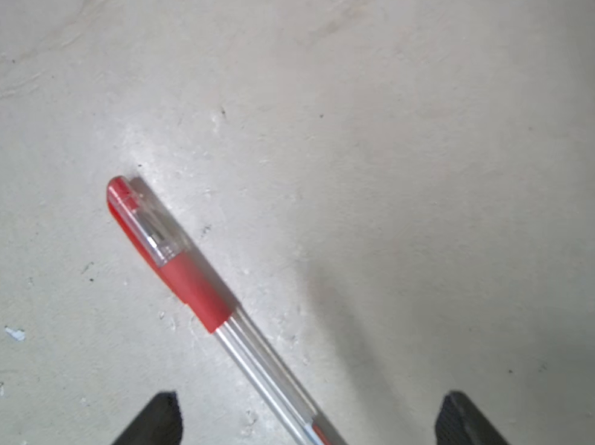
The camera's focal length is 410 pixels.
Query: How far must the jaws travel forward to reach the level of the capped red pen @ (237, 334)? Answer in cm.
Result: Approximately 5.3 cm.
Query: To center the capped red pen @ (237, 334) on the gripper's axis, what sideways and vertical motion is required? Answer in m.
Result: It's 0.025 m left and 0.027 m down in the gripper's frame.
